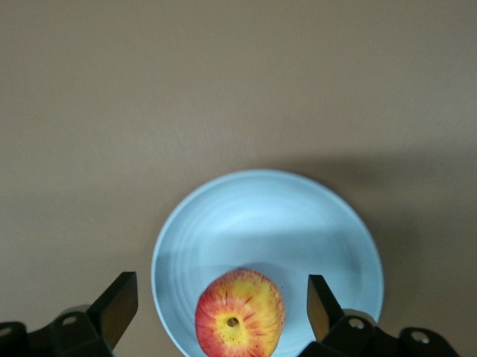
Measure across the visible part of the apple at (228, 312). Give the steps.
True span ≈ 7.1 cm
Edge pixels: (196, 312), (285, 312)
Apparent span = 285 - 196 = 89 px
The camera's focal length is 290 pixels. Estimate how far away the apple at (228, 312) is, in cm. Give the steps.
Distance from the camera = focal length · true span / apparent span = 290 · 7.1 / 89 = 23.1 cm
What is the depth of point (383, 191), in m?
0.255
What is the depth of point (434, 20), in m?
0.239
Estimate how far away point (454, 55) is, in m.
0.239
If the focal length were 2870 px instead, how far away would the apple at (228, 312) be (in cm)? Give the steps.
Distance from the camera = focal length · true span / apparent span = 2870 · 7.1 / 89 = 229.0 cm
